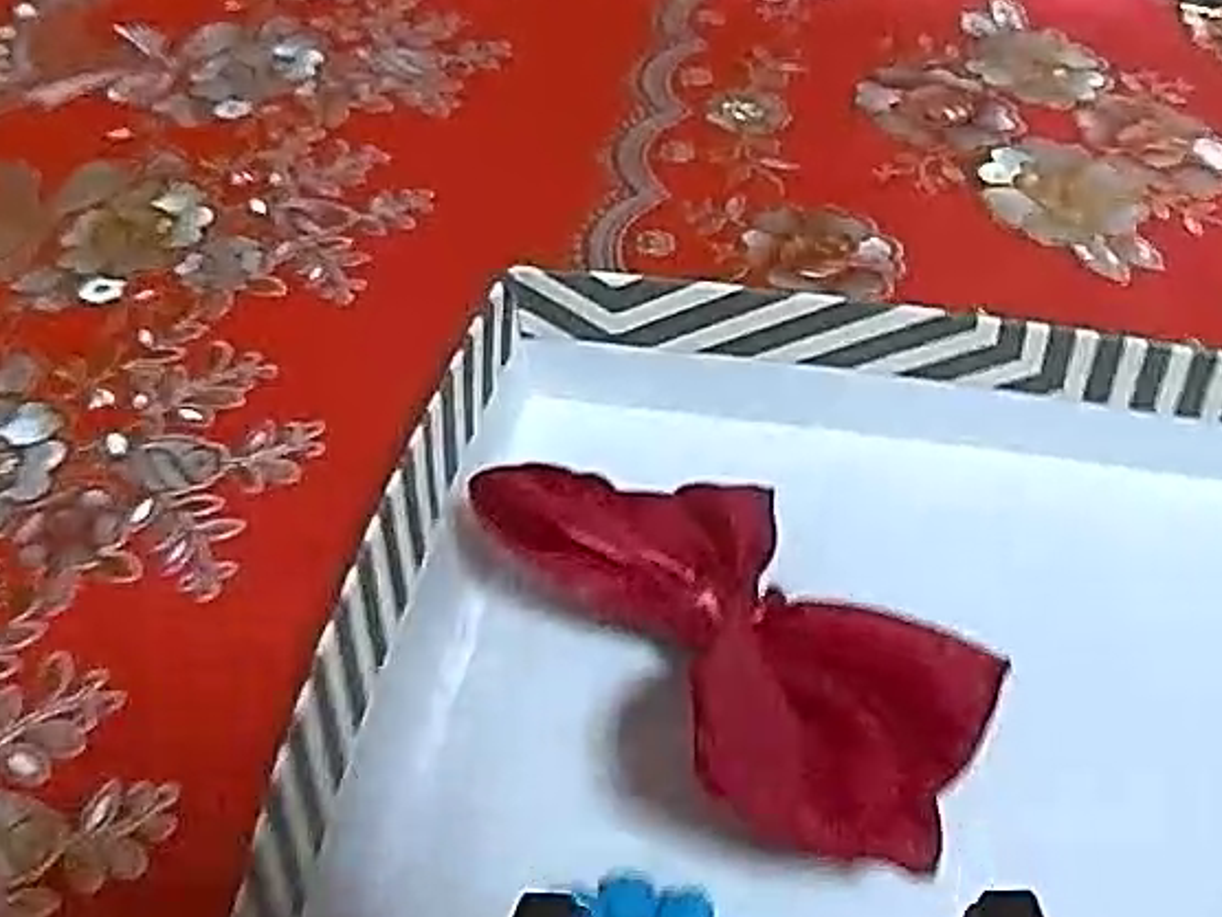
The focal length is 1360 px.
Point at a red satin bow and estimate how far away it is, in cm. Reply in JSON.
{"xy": [838, 720], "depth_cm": 22.9}
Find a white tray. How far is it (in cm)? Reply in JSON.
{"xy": [1203, 550], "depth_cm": 29.6}
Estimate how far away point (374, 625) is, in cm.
23.1
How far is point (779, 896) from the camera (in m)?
0.231
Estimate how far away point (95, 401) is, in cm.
30.6
